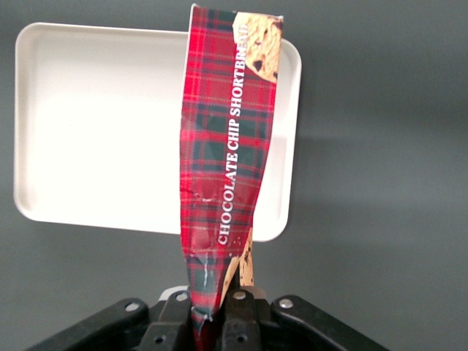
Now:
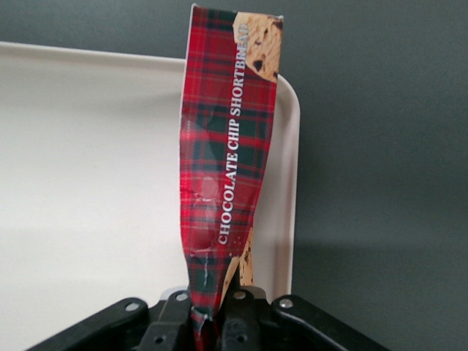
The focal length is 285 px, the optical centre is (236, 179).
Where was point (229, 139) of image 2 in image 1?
moved
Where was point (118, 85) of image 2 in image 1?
hidden
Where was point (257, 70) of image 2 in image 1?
moved
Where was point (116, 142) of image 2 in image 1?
hidden
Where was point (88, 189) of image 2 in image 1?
hidden
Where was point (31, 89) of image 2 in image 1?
[149, 56]
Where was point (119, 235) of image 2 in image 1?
hidden
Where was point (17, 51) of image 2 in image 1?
[139, 34]
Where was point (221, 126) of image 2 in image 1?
moved
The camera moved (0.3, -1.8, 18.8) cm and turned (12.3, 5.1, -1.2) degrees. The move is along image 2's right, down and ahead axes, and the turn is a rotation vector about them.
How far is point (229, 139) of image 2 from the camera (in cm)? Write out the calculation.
Same point in image 1: it moved, so can't triangulate
Depth ≈ 11.1 cm
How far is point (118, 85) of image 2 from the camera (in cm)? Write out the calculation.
Same point in image 1: hidden, so can't triangulate
Depth ≈ 21.5 cm
